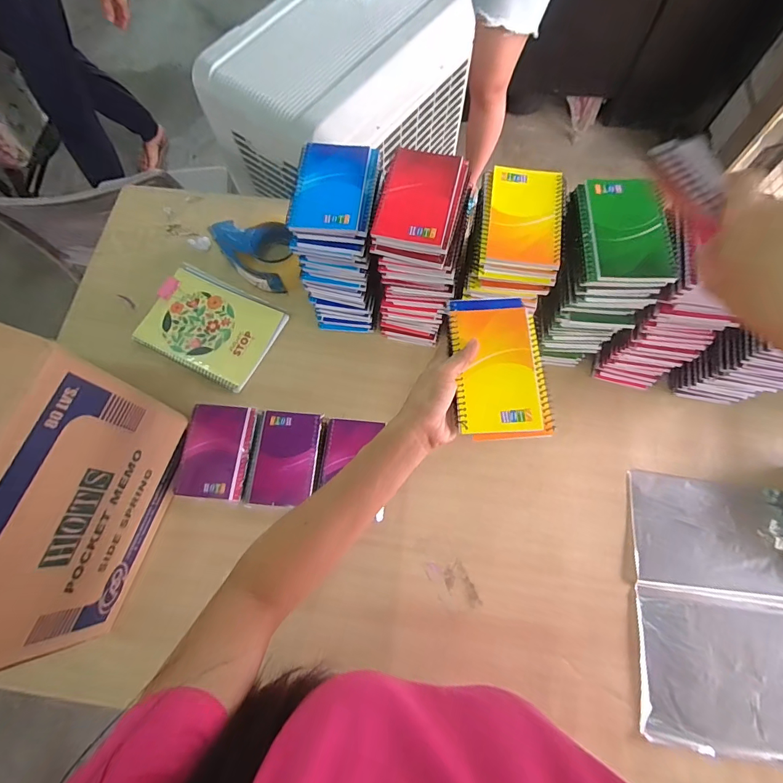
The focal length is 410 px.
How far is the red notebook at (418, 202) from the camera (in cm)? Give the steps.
Endpoints: (431, 153), (407, 251)
Physical size ≈ 11.3 cm
Size in the image = √((431 - 407)² + (251 - 153)²) = 101 px
Distance = focal length × physical size / size in the image = 410 × 11.3 / 101 = 45.9 cm
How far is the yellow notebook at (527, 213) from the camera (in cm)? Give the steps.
Endpoints: (523, 169), (524, 271)
Physical size ≈ 11.5 cm
Size in the image = √((524 - 523)² + (271 - 169)²) = 102 px
Distance = focal length × physical size / size in the image = 410 × 11.5 / 102 = 46.2 cm
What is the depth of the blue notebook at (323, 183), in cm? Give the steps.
Endpoints: (335, 145), (321, 232)
Physical size ≈ 10.6 cm
Size in the image = √((335 - 321)² + (232 - 145)²) = 88 px
Distance = focal length × physical size / size in the image = 410 × 10.6 / 88 = 49.4 cm
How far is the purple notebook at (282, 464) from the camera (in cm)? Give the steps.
Endpoints: (289, 412), (276, 506)
Physical size ≈ 13.0 cm
Size in the image = √((289 - 276)² + (506 - 412)²) = 95 px
Distance = focal length × physical size / size in the image = 410 × 13.0 / 95 = 56.1 cm
